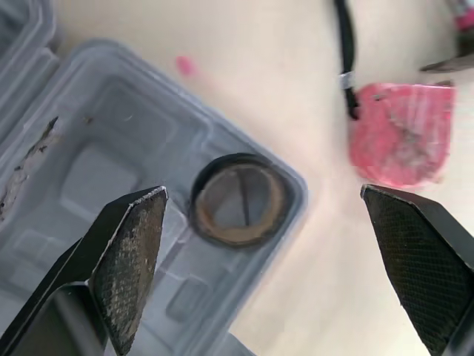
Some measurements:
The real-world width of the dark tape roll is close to 1.8 inches.
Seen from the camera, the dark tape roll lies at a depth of 5.1 inches.
